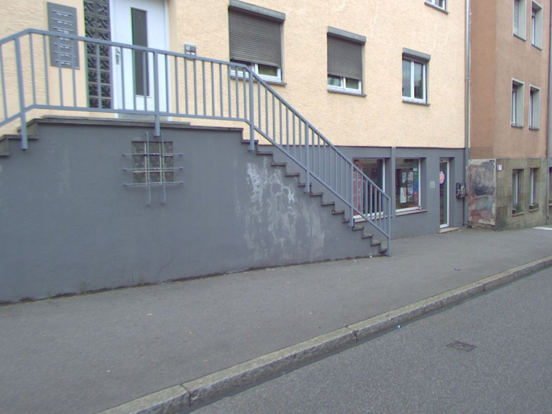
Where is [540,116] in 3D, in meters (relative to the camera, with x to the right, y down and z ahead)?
(10.33, -3.40, 15.93)

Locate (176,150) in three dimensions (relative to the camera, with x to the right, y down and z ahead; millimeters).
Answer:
(-1368, -740, 5744)

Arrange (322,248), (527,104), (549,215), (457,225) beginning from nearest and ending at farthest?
(322,248), (457,225), (527,104), (549,215)

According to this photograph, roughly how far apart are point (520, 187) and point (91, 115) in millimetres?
14615

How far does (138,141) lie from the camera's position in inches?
213

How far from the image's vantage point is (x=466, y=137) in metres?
13.3

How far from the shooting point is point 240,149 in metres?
6.43

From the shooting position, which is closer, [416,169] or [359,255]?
[359,255]

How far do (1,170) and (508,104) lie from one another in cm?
1415

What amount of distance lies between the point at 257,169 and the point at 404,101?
621 centimetres

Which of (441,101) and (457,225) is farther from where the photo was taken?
(457,225)

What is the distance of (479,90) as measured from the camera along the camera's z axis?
517 inches

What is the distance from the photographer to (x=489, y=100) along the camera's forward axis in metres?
13.8

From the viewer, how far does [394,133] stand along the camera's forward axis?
429 inches

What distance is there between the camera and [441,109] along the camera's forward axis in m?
12.3

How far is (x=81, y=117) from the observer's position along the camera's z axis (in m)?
5.94

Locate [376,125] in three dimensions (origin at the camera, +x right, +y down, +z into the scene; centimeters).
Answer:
(253, -197, 1039)

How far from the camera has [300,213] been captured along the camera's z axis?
725cm

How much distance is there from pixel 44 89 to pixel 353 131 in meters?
6.48

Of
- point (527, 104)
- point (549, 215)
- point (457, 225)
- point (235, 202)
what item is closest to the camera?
point (235, 202)

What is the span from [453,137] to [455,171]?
3.55 ft

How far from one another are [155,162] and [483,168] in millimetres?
11350

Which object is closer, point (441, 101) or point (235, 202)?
point (235, 202)
